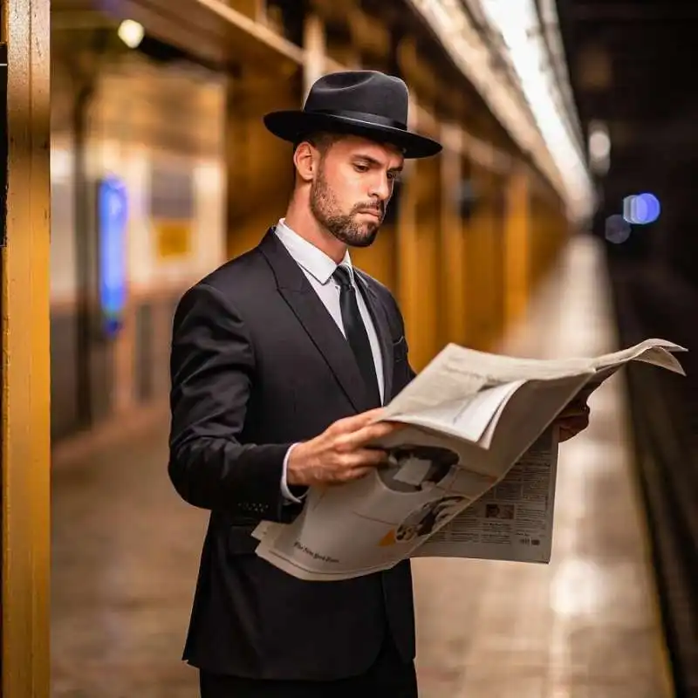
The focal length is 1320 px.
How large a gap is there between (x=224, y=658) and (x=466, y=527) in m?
0.44

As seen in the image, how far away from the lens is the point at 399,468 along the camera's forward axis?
178 cm

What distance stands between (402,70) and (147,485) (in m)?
2.88

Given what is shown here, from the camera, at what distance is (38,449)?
2.43 meters

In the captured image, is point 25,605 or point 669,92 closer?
point 25,605

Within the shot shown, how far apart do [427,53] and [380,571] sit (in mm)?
6747

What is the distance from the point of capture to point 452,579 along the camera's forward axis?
5.49 meters

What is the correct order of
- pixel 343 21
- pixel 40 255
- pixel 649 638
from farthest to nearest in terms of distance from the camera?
pixel 343 21 > pixel 649 638 > pixel 40 255

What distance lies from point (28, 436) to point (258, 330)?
24.2 inches

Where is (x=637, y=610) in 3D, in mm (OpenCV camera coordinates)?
(1098, 995, 5008)

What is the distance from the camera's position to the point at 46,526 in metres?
2.50

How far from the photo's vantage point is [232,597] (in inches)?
82.2

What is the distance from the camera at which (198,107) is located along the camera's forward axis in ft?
36.3

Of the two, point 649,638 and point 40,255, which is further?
point 649,638

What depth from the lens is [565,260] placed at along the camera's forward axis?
52.5 metres

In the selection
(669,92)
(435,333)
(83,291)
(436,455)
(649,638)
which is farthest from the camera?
(669,92)

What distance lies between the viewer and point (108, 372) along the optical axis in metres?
9.52

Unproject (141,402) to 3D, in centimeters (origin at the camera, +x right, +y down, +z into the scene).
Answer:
(-165, 43, 1045)

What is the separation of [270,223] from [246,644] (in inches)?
130

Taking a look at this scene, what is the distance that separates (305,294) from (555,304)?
75.2 ft

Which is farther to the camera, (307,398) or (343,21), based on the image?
(343,21)

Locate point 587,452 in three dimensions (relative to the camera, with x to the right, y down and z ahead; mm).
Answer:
(1557, 675, 8586)

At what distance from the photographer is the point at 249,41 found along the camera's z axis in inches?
170
